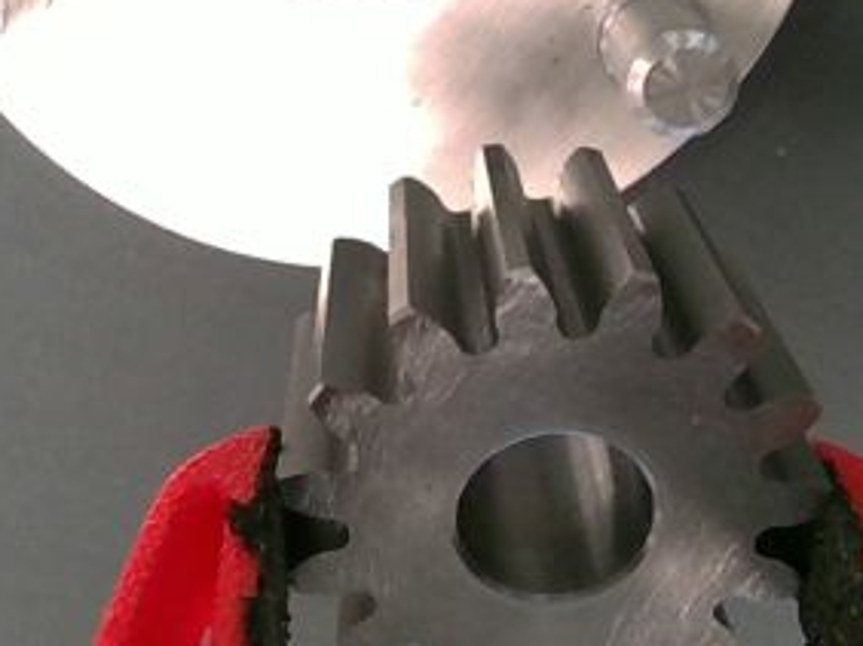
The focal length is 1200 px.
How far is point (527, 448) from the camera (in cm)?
10.0
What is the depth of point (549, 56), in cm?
17.1
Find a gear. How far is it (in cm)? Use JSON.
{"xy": [546, 417], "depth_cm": 8.7}
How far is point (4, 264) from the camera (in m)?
0.190
